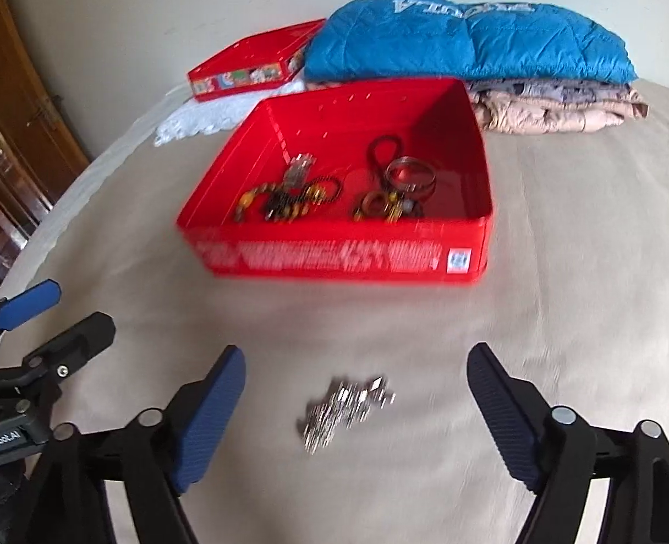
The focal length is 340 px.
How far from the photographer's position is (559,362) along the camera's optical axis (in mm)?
186

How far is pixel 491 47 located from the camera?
1.026 ft

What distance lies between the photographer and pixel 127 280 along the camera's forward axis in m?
0.337

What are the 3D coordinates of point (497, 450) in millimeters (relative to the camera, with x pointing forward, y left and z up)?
(167, -96, -110)

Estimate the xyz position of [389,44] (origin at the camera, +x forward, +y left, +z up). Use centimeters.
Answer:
(36.9, -6.8, 29.9)

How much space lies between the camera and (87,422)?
238 mm

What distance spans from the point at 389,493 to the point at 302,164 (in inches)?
12.54

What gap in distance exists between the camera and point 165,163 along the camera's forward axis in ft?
1.607

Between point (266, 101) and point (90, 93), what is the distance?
3.887 feet

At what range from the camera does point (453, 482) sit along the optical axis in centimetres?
16.4

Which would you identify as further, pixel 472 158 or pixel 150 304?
pixel 150 304

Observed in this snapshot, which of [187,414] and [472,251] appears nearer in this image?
[187,414]

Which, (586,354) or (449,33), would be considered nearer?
(586,354)

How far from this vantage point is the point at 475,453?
0.170 metres

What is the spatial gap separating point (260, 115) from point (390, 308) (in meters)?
0.284

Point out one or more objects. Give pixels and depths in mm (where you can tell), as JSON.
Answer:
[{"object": "bed", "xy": [604, 322], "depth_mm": 189}, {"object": "beaded bracelets", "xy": [285, 201]}]

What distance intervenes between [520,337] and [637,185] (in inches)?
9.68

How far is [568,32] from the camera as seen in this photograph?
0.272m
